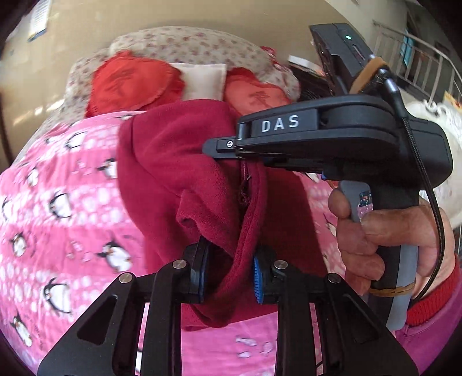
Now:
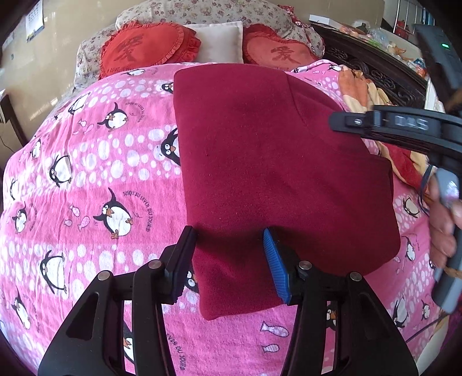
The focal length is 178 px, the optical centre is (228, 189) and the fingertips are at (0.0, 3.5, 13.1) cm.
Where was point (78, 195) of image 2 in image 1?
[80, 232]
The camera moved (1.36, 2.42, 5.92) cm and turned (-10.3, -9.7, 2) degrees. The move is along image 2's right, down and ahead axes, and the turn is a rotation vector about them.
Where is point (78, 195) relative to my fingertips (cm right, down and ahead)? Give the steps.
Match in image 1: (80, 232)
Lens distortion: noticeable, but triangulation still works here
Corrected for the turn = (80, 232) rotated by (10.3, 9.7, -2) degrees = (129, 200)
Disparity in x = 129 - 78 = 51 px
Pixels from centre = 129 - 228 = -99 px
Depth = (focal length × move right - pixels from centre × move ahead) / disparity = (178 × 1.36 - (-99) × 5.92) / 51 = (242.08 - (-586.08)) / 51 = 828.16 / 51 = 16.2 cm
Right of the camera ≈ -18.6 cm
Down from the camera ≈ 0.8 cm
Offset = (right, down, depth) - fingertips = (-18.6, 0.8, 16.2) - (0.0, 3.5, 13.1) = (-18.6, -2.7, 3.1) cm
If I closed now, would that point be between the fingertips? no
